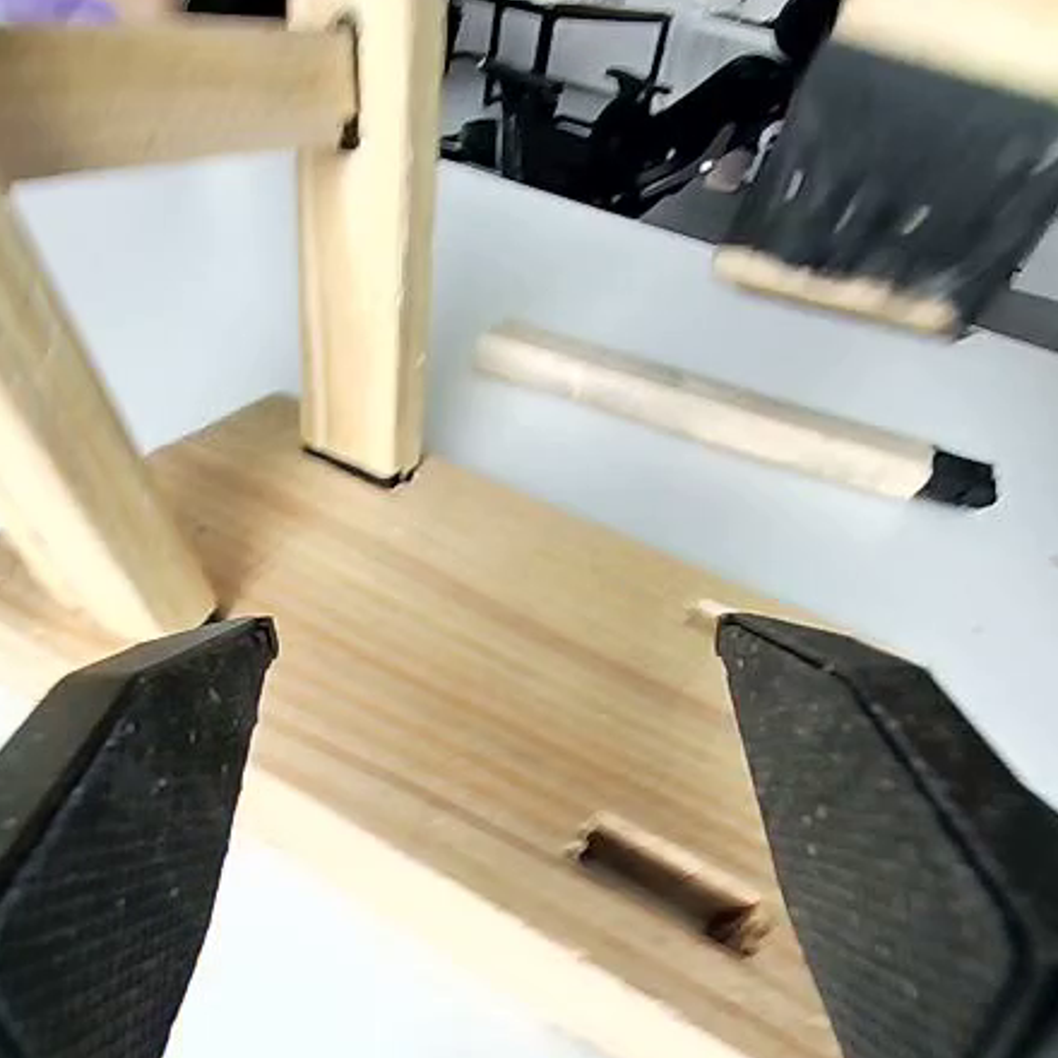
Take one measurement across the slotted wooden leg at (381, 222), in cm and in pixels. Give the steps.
Physical size ≈ 3.6 cm
Edges: (301, 222), (431, 222)
Size in pixels = 431 - 301 = 130 px
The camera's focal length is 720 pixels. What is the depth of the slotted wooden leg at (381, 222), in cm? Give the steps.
Depth = focal length * physical size / size in pixels = 720 * 3.6 / 130 = 19.9 cm
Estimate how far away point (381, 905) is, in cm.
15.8
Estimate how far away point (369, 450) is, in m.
0.234
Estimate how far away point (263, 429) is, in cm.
25.3
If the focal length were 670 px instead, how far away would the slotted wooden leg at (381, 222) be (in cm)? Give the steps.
Depth = focal length * physical size / size in pixels = 670 * 3.6 / 130 = 18.6 cm
